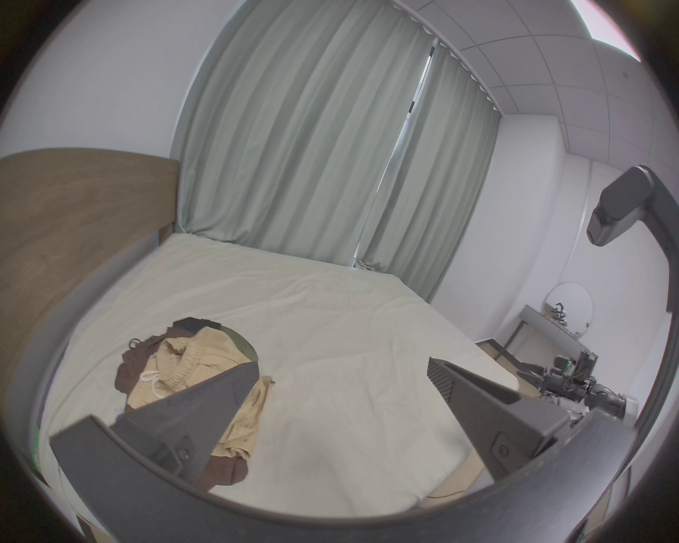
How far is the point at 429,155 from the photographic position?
4.499 ft

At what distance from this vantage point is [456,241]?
1.981 meters

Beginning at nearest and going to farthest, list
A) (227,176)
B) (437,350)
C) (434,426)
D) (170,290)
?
1. (434,426)
2. (170,290)
3. (437,350)
4. (227,176)

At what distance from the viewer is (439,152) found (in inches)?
56.09

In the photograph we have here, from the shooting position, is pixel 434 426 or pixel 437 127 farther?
pixel 437 127

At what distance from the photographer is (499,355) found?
176.1 cm

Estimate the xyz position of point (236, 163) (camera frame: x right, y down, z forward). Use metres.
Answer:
(-0.653, -0.690, 0.969)

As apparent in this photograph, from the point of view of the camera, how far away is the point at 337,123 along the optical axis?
42.22 inches

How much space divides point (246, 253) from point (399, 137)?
1496 millimetres

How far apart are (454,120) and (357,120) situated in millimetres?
1091

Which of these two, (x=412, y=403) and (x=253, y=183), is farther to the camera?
(x=253, y=183)

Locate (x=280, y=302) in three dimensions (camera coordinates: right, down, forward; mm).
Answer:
(-260, 131, 784)

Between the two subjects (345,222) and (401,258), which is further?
(401,258)

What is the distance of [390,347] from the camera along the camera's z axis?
75.1 centimetres

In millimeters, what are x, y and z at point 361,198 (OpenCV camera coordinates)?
(180, -590, 1408)

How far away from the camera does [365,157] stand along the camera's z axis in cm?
125.0

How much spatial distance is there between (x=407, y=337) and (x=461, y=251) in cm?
173.8

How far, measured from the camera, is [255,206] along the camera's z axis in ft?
3.732

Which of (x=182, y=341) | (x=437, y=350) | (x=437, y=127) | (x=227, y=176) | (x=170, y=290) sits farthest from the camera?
(x=437, y=127)

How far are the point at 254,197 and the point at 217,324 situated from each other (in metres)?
0.922

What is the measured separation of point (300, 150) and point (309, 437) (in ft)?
4.723

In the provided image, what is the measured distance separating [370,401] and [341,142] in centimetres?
146.7

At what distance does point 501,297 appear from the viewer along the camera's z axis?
1.612m
